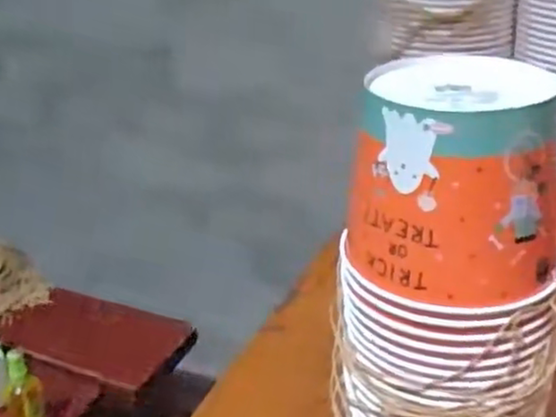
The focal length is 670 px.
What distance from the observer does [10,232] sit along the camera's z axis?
117.3 cm

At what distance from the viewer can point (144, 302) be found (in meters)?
1.317

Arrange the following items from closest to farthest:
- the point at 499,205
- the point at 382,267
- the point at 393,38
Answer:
the point at 499,205, the point at 382,267, the point at 393,38

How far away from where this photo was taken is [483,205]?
1.354 ft

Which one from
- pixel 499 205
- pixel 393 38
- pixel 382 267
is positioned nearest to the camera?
pixel 499 205

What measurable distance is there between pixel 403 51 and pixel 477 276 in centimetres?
40.1

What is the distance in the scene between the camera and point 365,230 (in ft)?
1.546

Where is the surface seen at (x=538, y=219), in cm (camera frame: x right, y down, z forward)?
(17.1, 0.7, 43.2)

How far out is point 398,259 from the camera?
455mm

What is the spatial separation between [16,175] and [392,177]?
0.851m

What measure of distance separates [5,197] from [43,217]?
73mm

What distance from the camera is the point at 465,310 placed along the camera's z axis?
0.439m

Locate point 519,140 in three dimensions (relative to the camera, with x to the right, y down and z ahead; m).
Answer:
(0.149, -0.041, 0.405)

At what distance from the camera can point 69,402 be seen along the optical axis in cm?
98.5

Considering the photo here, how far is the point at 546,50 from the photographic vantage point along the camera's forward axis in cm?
71.6

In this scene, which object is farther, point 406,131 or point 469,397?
point 469,397

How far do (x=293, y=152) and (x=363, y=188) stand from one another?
0.788 m

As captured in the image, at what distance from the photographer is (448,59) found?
50.5cm

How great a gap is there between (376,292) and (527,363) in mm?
117

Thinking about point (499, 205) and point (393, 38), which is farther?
point (393, 38)

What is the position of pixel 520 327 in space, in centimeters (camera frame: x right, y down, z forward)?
(16.5, 8.1, 45.0)

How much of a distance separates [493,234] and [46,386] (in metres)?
0.737
